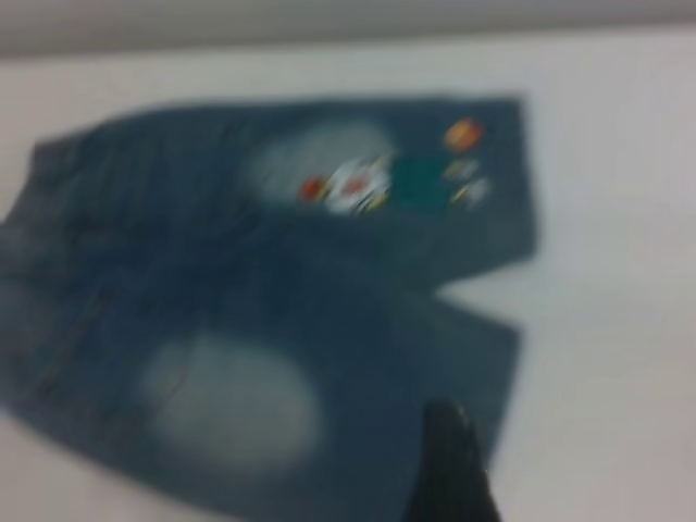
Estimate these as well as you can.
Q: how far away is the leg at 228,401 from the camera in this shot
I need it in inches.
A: approximately 21.2 inches
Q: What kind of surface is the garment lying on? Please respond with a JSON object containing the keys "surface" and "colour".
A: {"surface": "flat, plain surface", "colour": "whitish"}
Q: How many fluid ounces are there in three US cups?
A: 24 fluid ounces
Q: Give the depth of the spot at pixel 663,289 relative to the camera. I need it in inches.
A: approximately 20.1 inches
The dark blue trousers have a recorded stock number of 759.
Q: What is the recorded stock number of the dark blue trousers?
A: 759
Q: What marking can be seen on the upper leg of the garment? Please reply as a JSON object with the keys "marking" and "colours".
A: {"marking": "a cluster of colourful patches or printed designs", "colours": ["white", "red", "yellow", "green", "orange"]}
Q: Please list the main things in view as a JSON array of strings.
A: ["dark blue trousers", "pale flat surface", "dark gripper tip"]
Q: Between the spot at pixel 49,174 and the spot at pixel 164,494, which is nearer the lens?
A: the spot at pixel 164,494
